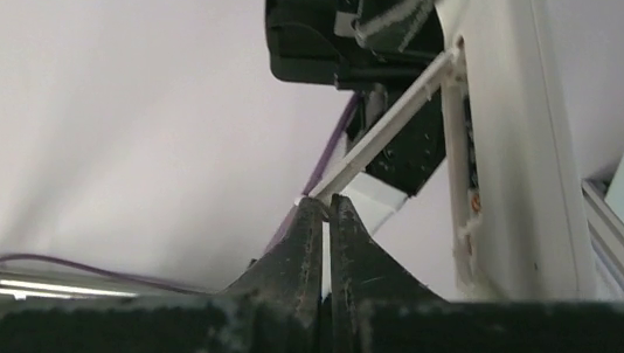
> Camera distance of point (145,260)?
85.1 centimeters
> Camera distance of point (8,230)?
84.1 centimeters
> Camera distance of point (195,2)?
64.1 centimeters
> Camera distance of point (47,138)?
75.3 centimeters
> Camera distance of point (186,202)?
79.0 centimeters
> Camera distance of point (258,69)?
67.9 centimeters
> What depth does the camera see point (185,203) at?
79.2 centimeters
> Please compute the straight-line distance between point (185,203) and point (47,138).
22.2 centimeters
